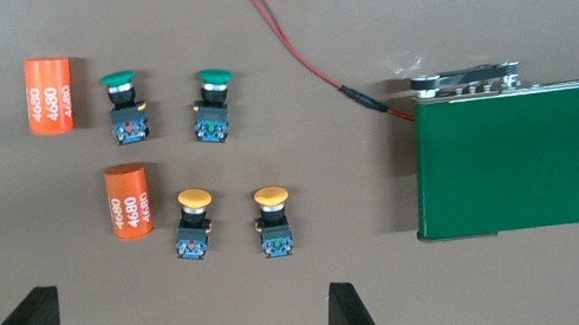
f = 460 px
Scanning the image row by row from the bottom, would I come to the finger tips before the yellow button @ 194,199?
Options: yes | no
yes
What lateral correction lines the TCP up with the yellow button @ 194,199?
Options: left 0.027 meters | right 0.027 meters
left 0.027 meters
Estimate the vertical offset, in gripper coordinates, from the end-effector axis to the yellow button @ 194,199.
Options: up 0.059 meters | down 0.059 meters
down 0.059 meters
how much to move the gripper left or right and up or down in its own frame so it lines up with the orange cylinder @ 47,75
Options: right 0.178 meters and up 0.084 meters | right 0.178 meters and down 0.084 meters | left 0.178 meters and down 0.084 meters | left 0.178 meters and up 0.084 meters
left 0.178 meters and up 0.084 meters
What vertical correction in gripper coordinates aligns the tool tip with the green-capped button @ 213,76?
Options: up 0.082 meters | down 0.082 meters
up 0.082 meters
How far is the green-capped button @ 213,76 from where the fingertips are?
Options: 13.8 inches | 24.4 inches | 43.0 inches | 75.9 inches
13.8 inches
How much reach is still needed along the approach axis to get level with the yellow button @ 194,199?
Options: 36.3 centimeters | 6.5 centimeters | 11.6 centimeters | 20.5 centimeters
36.3 centimeters
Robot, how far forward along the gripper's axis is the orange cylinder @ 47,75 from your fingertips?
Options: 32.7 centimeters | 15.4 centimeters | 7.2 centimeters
32.7 centimeters
